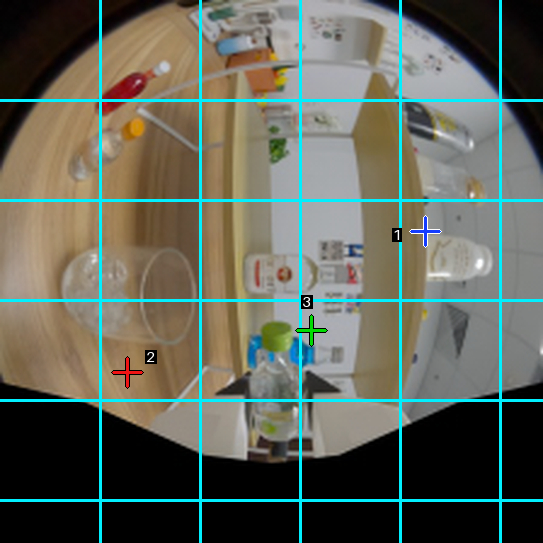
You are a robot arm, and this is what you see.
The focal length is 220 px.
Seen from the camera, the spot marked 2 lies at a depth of eight inches.
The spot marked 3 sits eighty-one inches from the camera.
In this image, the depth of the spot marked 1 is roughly six inches.
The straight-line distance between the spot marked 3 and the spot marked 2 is seventy-nine inches.
